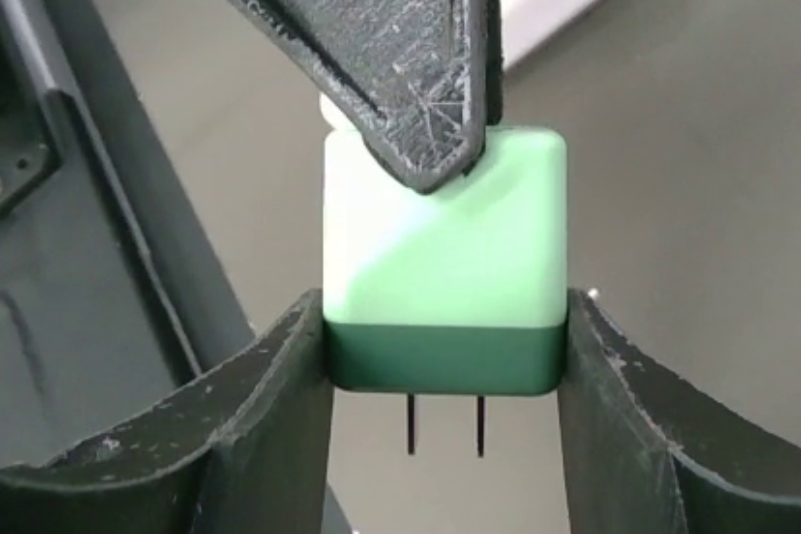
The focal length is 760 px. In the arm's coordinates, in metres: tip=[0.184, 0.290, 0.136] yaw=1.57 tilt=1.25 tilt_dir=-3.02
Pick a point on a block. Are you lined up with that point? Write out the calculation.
Block: at (445, 285)
Where the gripper would land if it went straight down: (451, 308)
Error right in the image ~ 0.008 m
Error up in the image ~ -0.002 m
Image right, in the arm's axes = (cos(yaw), sin(yaw)) = (cos(1.57), sin(1.57)) = (0.001, 1.000)
Image up, in the arm's axes = (-sin(yaw), cos(yaw)) = (-1.000, 0.001)
Move = error right * image right + error up * image up = 0.008 * (0.001, 1.000) + (-0.002) * (-1.000, 0.001) = (0.002, 0.008) m
Target = tip + move = (0.184, 0.290) + (0.002, 0.008) = (0.186, 0.298) m
Length of the move = sqrt(0.002**2 + 0.008**2) = 0.008 m
Lined up (within 0.02 m)? 0.008 < 0.02, so yes
